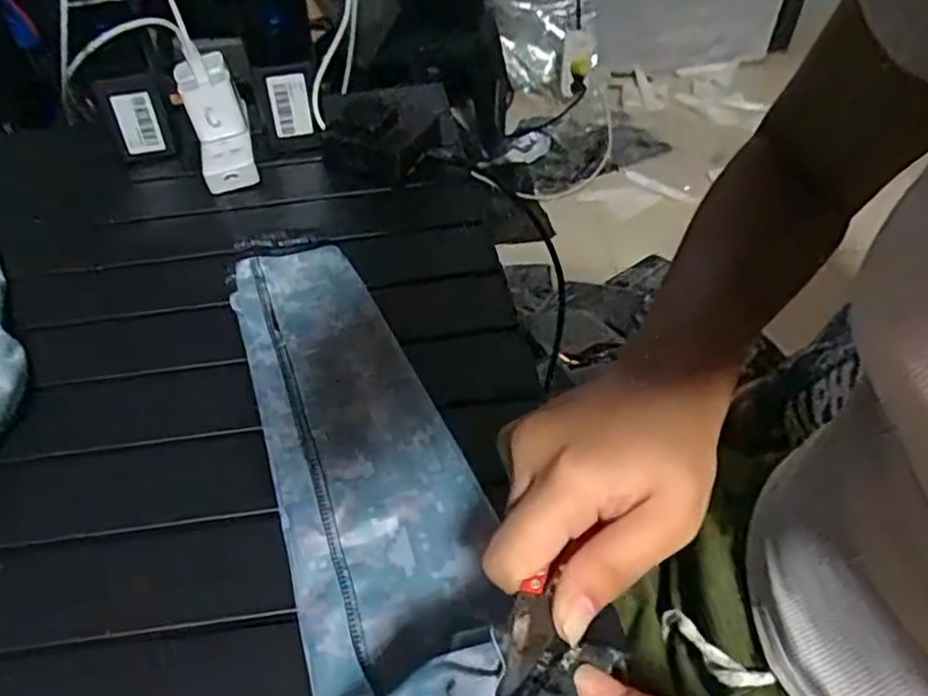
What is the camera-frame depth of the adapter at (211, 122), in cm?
56.1
